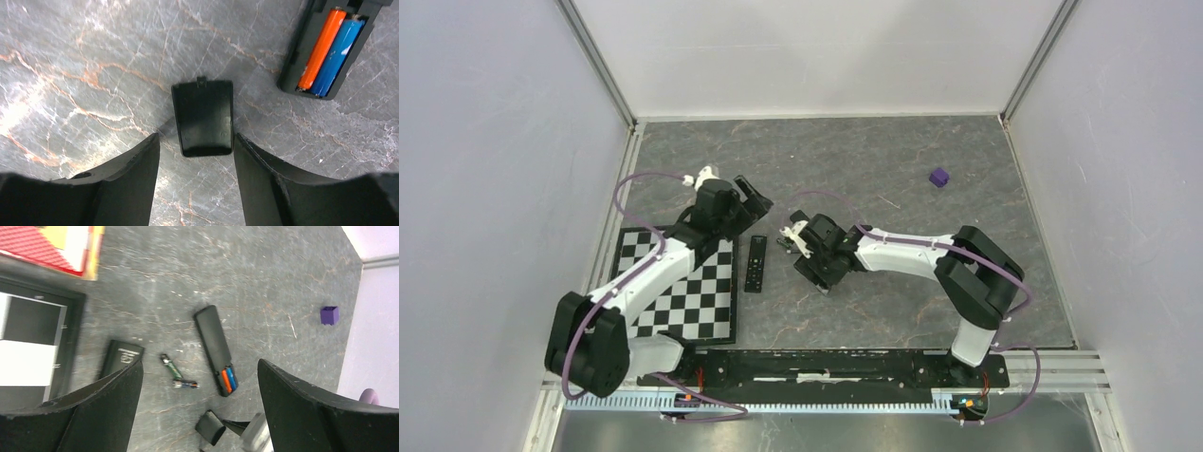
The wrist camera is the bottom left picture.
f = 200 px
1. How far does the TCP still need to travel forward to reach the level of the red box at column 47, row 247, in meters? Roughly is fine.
0.08 meters
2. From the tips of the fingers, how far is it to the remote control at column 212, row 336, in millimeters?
147 millimeters
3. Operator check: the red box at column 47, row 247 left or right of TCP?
Left
